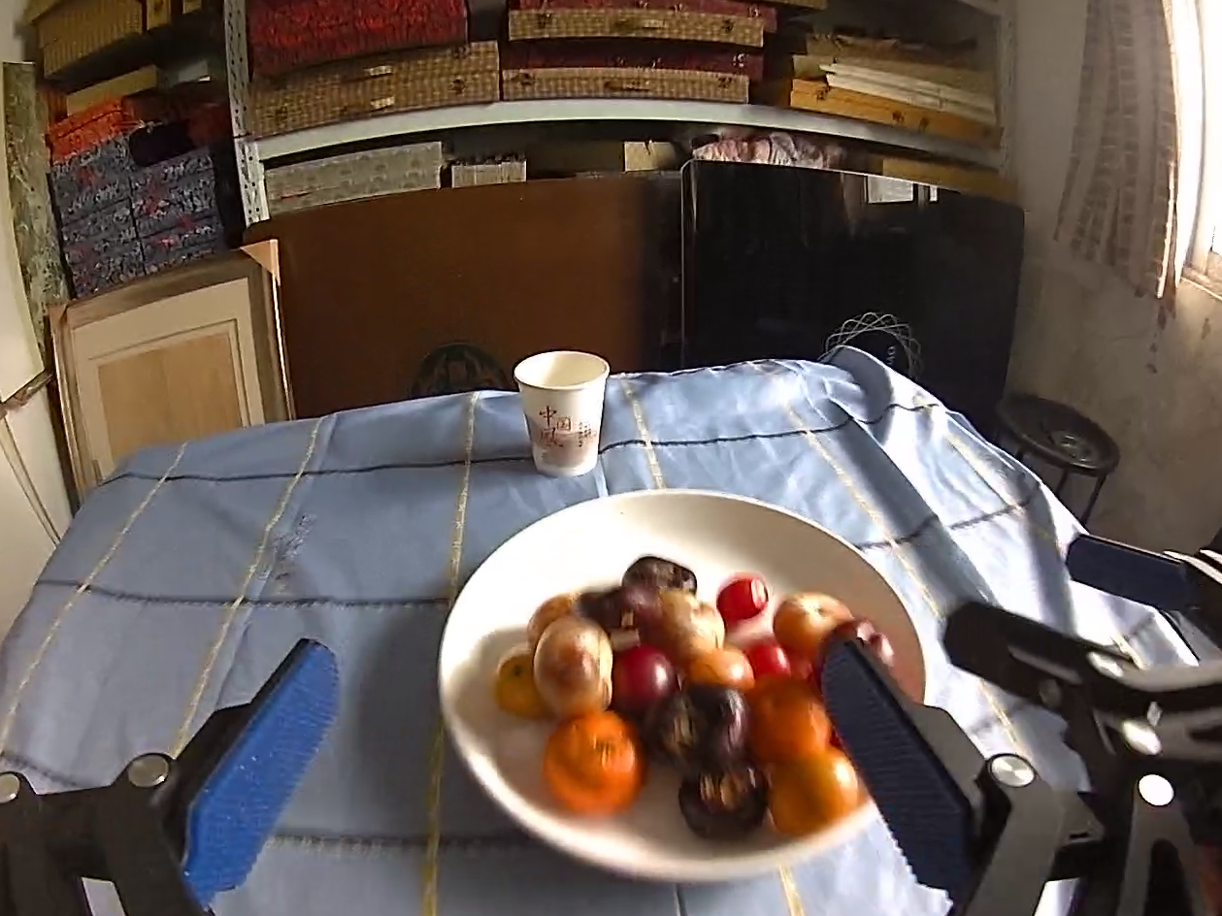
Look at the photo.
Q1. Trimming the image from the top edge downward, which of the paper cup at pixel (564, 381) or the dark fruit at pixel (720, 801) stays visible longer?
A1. The dark fruit

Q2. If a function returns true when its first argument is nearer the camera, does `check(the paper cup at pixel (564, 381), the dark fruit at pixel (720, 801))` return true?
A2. No

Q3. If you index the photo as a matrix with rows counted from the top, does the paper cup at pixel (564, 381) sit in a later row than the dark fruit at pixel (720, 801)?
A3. No

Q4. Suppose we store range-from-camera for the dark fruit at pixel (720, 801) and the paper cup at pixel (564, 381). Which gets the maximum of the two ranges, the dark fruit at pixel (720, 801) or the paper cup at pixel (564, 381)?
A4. The paper cup

